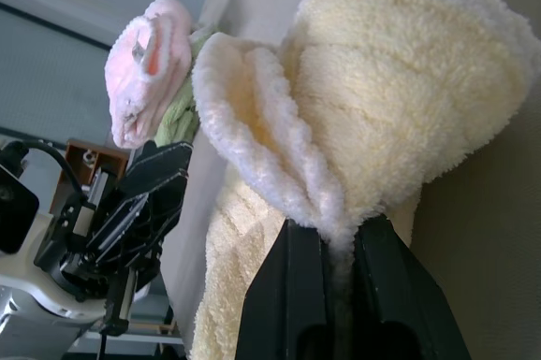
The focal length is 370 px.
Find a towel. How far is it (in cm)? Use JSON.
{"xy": [148, 64], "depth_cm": 36.2}
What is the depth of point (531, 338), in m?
0.08
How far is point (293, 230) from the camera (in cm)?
6.8
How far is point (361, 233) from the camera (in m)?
0.07
